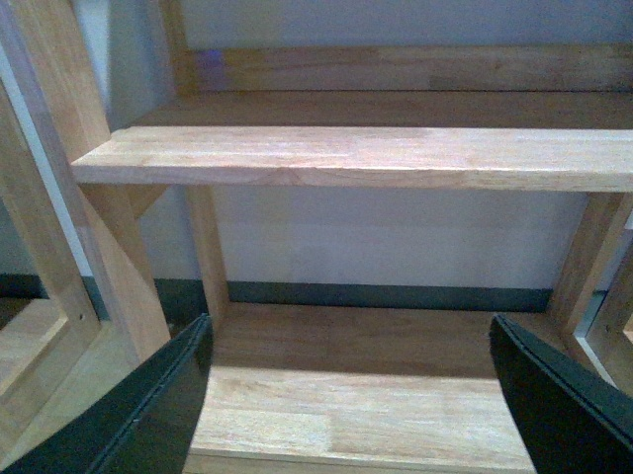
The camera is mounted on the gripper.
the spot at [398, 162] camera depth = 307mm
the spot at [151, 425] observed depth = 69mm
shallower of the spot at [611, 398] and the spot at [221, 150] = the spot at [611, 398]
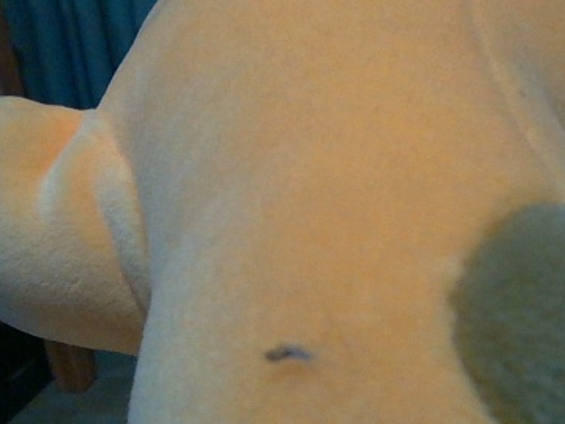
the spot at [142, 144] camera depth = 97mm
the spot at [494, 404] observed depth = 55mm
